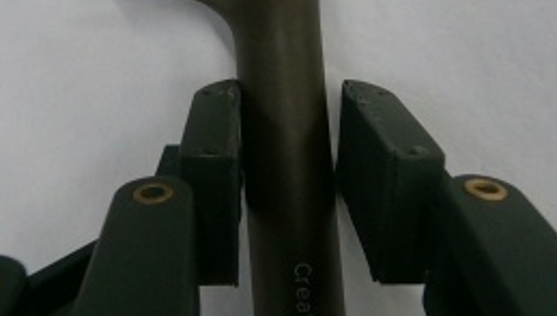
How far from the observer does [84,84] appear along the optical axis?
109 mm

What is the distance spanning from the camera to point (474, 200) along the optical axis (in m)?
0.071

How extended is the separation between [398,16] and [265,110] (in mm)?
45

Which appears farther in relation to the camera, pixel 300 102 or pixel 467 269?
pixel 300 102

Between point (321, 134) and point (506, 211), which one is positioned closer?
point (506, 211)

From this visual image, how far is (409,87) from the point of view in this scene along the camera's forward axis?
0.366ft

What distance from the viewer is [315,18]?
0.309 feet

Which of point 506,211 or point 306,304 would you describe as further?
point 306,304

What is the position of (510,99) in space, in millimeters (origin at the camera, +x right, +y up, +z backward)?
(55, 14, -112)

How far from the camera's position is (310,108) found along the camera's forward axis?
0.092 meters

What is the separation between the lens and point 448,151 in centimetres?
11.2

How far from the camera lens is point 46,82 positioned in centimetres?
10.9

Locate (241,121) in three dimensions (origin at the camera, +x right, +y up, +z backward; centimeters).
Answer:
(-0.7, 0.7, -9.4)

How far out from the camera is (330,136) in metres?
0.097

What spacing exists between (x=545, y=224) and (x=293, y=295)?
4.4cm

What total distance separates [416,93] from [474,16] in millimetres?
24

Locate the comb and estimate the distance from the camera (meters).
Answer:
(282, 35), 0.091 meters
